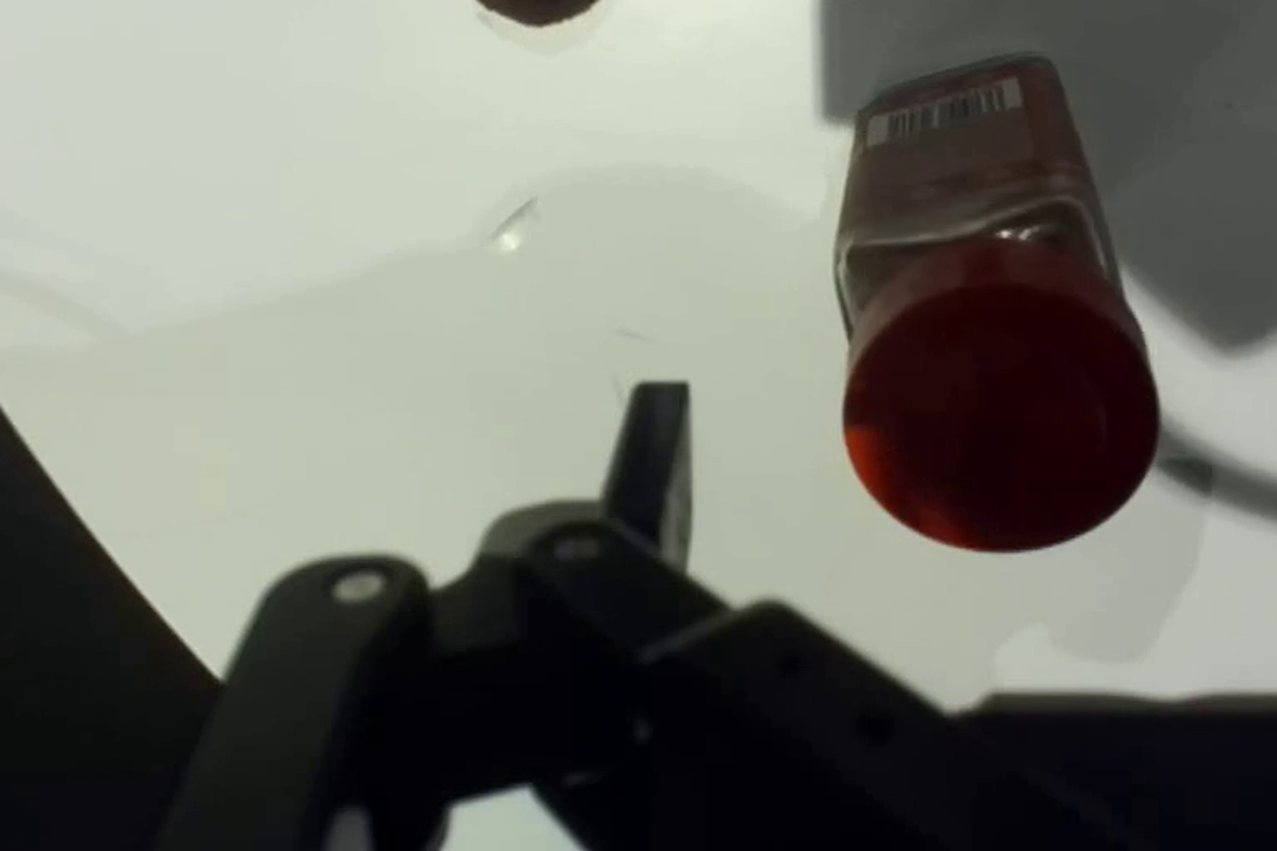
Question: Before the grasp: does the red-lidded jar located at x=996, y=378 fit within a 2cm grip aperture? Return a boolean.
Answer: False

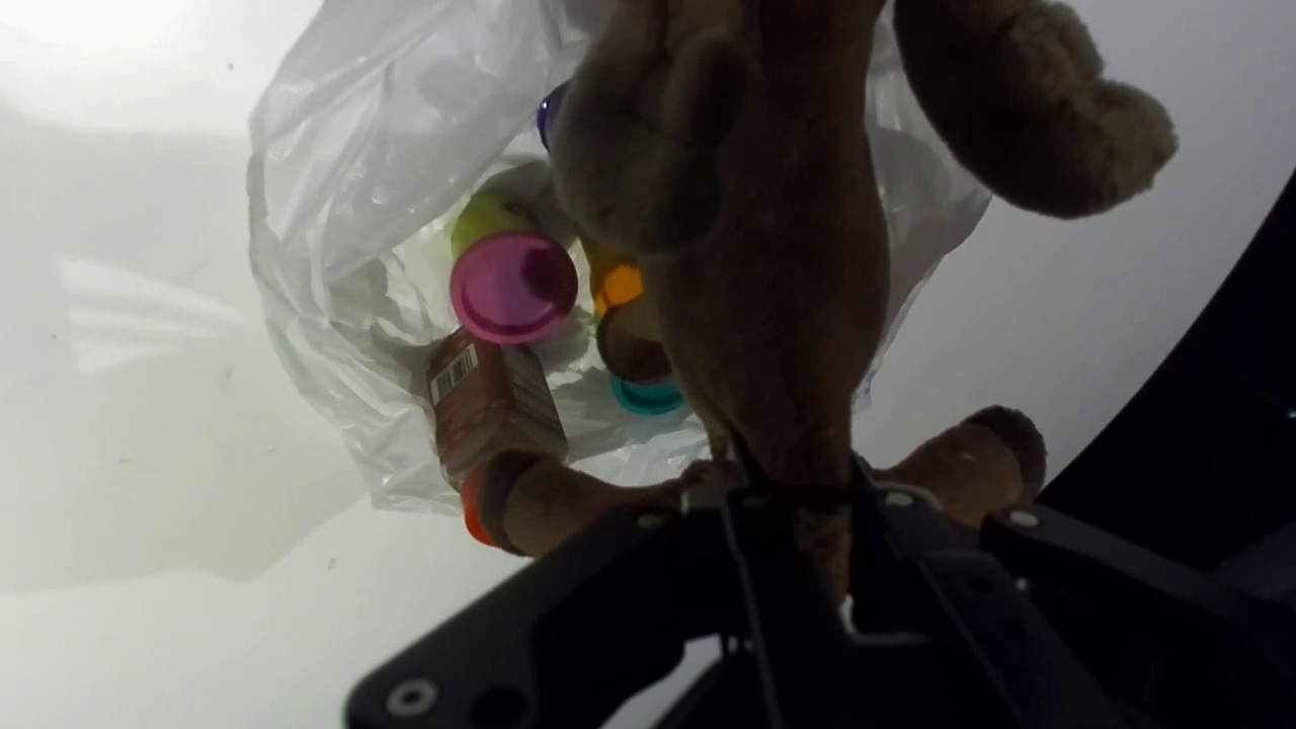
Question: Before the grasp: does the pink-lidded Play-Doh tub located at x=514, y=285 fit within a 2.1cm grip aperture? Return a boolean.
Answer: False

